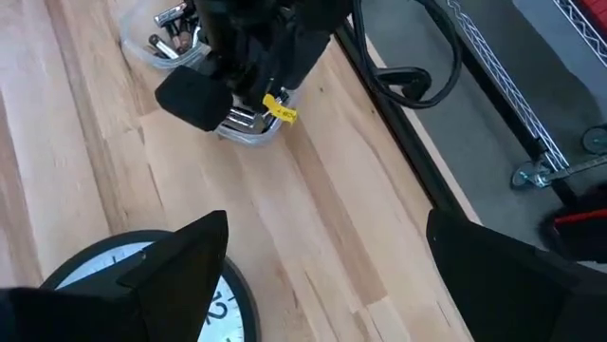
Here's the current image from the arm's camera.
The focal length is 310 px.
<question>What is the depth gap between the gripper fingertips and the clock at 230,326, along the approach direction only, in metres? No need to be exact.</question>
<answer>0.10 metres.</answer>
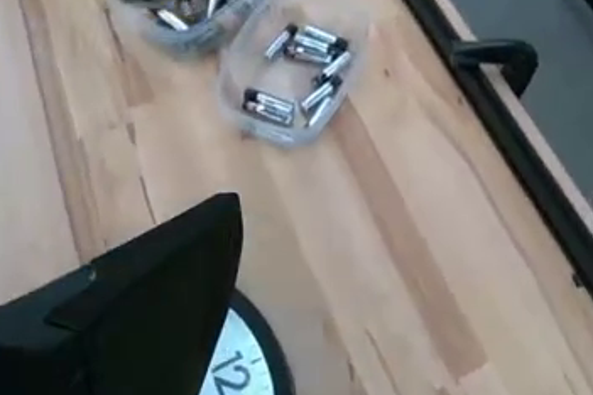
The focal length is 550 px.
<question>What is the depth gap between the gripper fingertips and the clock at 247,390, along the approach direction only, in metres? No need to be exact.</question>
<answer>0.15 metres.</answer>
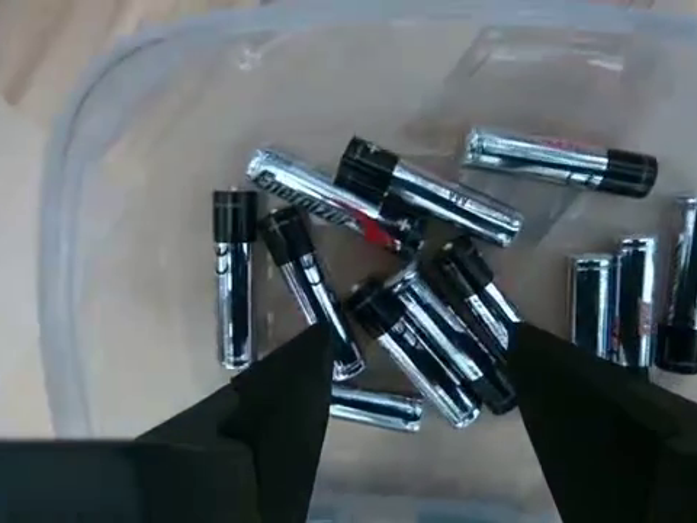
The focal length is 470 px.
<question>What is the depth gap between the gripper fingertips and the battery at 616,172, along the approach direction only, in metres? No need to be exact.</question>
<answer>0.02 metres.</answer>
